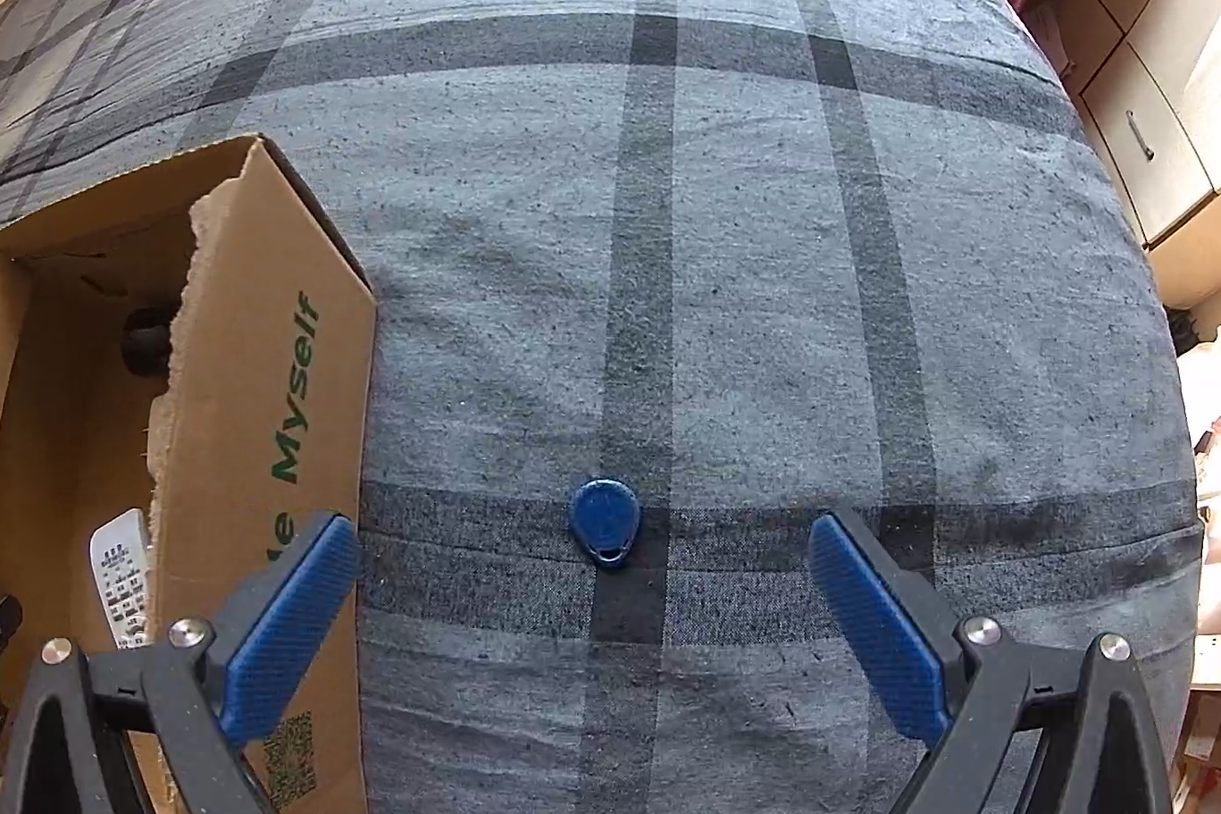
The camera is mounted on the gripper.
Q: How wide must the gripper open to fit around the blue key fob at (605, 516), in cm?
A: approx. 2.6 centimeters
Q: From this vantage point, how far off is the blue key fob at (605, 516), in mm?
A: approx. 201 millimeters
